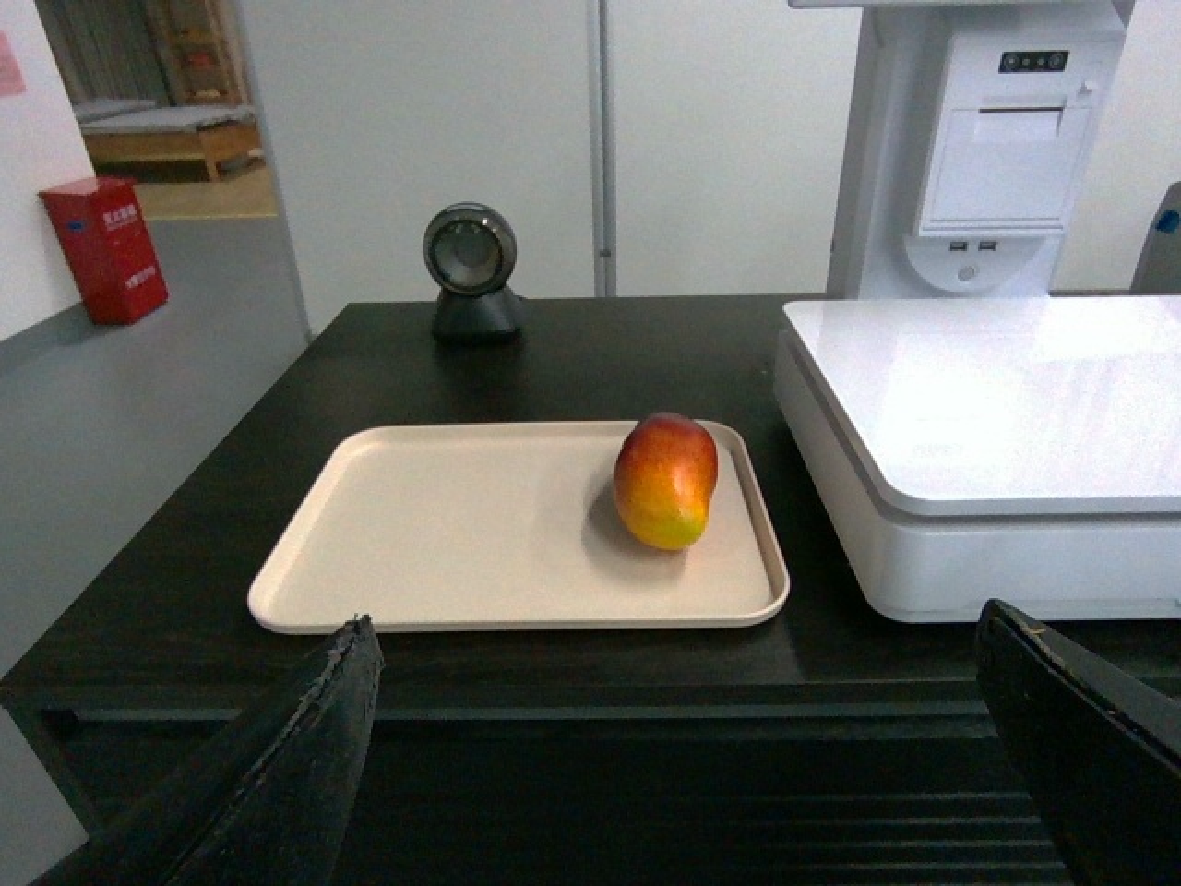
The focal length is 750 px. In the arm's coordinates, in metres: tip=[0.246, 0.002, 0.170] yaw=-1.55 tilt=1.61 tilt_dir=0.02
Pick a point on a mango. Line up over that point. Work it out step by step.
Mango: pixel (667, 482)
Spot straight below the gripper: below the picture
Gap right in the picture: about 0.026 m
Gap up in the picture: about 0.294 m
Picture right, in the arm's axes = (cos(yaw), sin(yaw)) = (cos(-1.55), sin(-1.55)) = (0.021, -1.000)
Picture up, in the arm's axes = (-sin(yaw), cos(yaw)) = (1.000, 0.021)
Move = gap right * picture right + gap up * picture up = 0.026 * (0.021, -1.000) + 0.294 * (1.000, 0.021) = (0.295, -0.020) m
New position = tip + move = (0.246, 0.002) + (0.295, -0.020) = (0.541, -0.018) m
Distance to move = sqrt(0.295^2 + (-0.020)^2) = 0.296 m
Lined up to begin with (within 0.02 m)? 0.296 >= 0.02, so no
